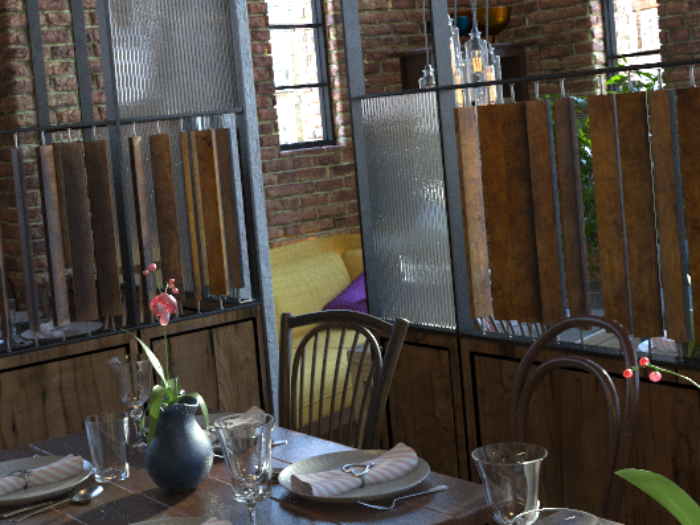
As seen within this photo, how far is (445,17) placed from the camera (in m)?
2.79

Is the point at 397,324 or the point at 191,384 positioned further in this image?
the point at 191,384

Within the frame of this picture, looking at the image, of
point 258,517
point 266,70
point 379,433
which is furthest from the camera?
point 266,70

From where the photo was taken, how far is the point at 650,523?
99.4 inches

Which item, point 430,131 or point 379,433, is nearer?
point 379,433

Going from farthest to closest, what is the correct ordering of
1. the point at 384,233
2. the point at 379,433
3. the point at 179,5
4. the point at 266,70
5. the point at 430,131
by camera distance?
the point at 266,70 > the point at 179,5 > the point at 384,233 > the point at 430,131 > the point at 379,433

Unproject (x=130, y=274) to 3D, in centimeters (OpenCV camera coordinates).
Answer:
(-63, 3, 329)

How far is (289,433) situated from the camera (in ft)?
8.17

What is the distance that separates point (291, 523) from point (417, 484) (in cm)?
26

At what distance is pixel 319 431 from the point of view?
2782 mm

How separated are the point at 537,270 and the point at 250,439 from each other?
1.06 metres

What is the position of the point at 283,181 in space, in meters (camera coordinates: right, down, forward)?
(-0.33, -0.40, 5.80)

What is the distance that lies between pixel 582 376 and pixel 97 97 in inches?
110

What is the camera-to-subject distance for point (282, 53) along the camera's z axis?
5.91m

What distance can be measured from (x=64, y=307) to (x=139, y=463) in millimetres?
963

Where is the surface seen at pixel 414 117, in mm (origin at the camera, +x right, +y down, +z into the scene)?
(159, -363, 2912)

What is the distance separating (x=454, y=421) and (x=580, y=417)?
15.5 inches

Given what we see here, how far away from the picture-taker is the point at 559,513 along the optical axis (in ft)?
4.52

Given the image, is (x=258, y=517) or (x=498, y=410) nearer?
(x=258, y=517)

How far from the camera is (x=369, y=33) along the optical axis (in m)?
6.10

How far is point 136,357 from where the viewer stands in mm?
2471

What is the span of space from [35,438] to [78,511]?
3.70 feet

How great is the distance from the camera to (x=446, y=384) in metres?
2.94
